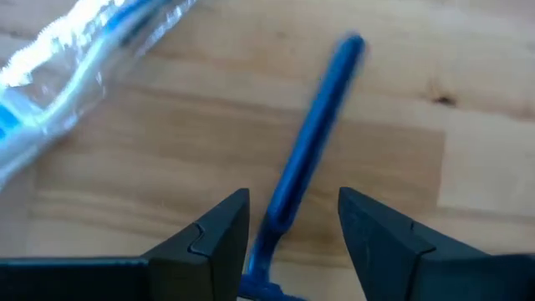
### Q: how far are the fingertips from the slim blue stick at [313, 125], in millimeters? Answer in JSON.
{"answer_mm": 31}

